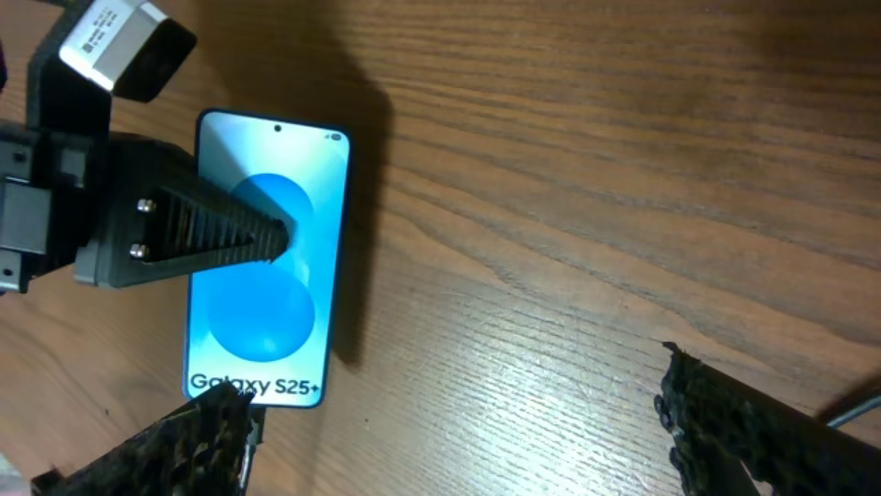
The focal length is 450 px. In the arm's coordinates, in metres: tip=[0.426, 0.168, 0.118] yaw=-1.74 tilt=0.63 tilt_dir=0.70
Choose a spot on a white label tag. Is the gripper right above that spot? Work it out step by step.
White label tag: at (119, 40)
Spot straight below the gripper: (570, 314)
Error right in the image ≈ -0.154 m
Error up in the image ≈ 0.114 m
Image right, in the arm's axes = (cos(yaw), sin(yaw)) = (cos(-1.74), sin(-1.74)) = (-0.168, -0.986)
Image up, in the arm's axes = (-sin(yaw), cos(yaw)) = (0.986, -0.168)
Move = error right × image right + error up × image up = -0.154 × (-0.168, -0.986) + 0.114 × (0.986, -0.168) = (0.138, 0.133) m
New position = tip + move = (0.426, 0.168) + (0.138, 0.133) = (0.564, 0.301) m
Distance to move = √(0.138² + 0.133²) = 0.192 m
Lined up (within 0.02 m)? 0.192 ≥ 0.02, so no
